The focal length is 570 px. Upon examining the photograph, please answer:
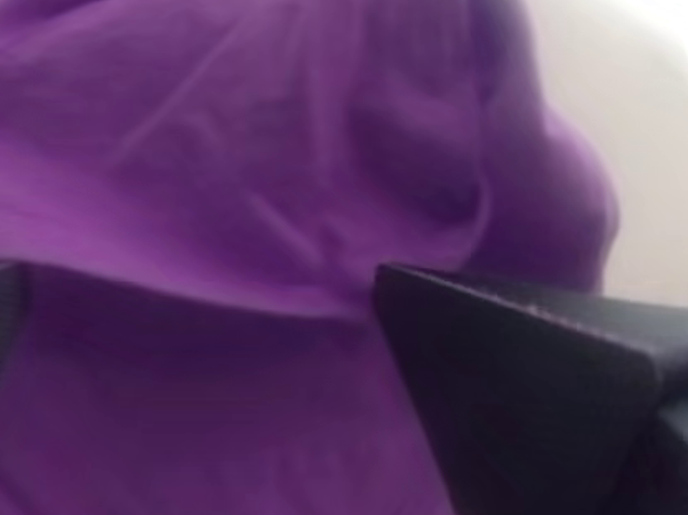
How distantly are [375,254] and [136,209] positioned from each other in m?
0.056

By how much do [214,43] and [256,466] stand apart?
10.4 centimetres

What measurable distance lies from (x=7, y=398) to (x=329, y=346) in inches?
3.16

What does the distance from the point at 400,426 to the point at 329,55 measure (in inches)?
3.74

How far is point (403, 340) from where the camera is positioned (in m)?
0.104

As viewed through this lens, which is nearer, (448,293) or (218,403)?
(448,293)

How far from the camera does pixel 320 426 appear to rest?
0.462 ft

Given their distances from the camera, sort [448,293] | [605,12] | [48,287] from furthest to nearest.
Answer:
[605,12] → [48,287] → [448,293]

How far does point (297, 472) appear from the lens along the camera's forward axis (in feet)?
0.450

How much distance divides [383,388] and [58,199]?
93 millimetres

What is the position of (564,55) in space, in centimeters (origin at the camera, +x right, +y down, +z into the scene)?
(9.3, -7.5, 20.9)

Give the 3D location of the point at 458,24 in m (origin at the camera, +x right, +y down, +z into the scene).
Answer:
(0.028, -0.052, 0.123)

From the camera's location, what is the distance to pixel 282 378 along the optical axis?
139 millimetres

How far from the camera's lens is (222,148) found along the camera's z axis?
0.410ft

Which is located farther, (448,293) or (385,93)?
(385,93)

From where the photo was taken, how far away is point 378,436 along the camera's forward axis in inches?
5.69

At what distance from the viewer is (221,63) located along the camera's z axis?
0.125 metres

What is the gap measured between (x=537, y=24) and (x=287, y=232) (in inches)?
6.00

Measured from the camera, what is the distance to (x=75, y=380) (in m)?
0.125

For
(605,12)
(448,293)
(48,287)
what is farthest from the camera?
(605,12)

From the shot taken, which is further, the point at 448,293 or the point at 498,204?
the point at 498,204

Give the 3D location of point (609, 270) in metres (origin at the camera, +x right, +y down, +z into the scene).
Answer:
(0.094, 0.009, 0.187)

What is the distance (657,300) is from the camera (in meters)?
0.190
